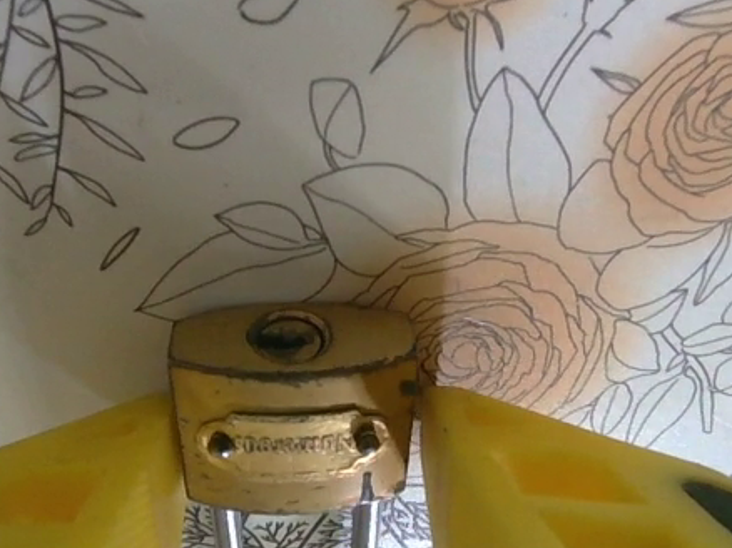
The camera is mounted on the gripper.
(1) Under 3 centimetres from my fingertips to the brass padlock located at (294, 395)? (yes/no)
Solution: Yes.
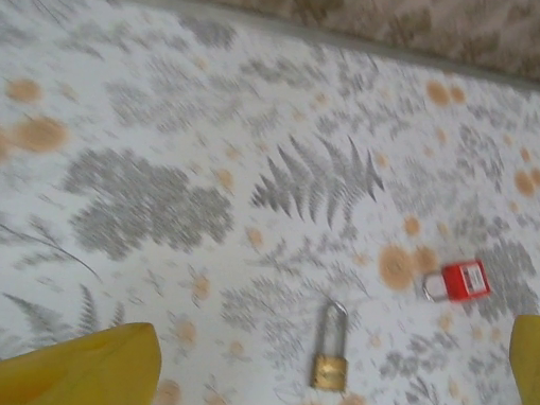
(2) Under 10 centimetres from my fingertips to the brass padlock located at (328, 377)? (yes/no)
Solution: No.
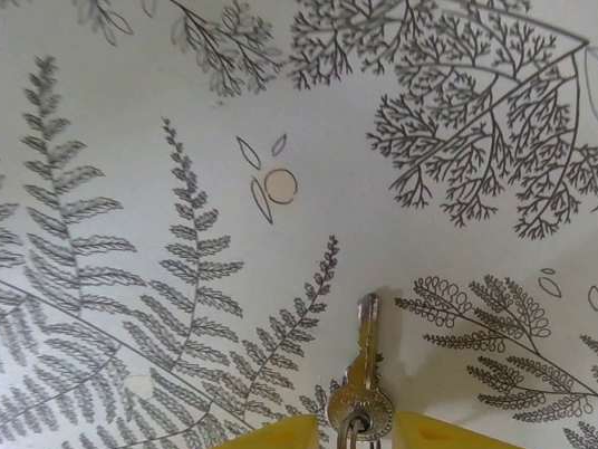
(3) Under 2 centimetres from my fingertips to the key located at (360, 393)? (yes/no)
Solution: Yes.
